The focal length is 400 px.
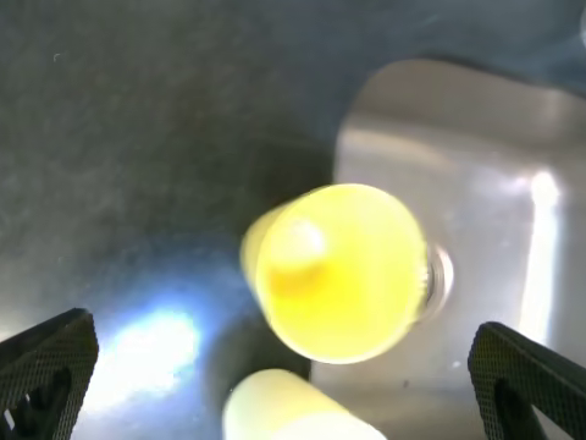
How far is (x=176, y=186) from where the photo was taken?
0.735 ft

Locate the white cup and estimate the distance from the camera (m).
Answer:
(289, 411), 0.189 m

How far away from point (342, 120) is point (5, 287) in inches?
8.63

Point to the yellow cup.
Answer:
(338,271)

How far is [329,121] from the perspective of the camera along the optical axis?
262mm

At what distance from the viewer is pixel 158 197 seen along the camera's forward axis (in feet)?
0.721

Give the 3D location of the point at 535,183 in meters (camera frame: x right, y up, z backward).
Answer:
(0.199, 0.030, -0.342)

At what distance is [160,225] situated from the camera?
22.0 cm

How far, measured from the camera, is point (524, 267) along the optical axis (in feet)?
1.115

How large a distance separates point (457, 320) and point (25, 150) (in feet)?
1.013

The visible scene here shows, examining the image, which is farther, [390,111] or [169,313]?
[390,111]

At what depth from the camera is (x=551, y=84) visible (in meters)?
0.345

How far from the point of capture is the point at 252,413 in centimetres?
20.2

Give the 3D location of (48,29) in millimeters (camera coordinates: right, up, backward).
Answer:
(-127, 99, -195)

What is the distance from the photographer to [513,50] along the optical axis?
1.069 feet

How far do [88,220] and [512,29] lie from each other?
0.342 m

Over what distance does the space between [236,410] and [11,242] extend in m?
0.150

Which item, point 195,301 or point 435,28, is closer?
point 195,301

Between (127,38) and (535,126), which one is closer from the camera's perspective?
(127,38)
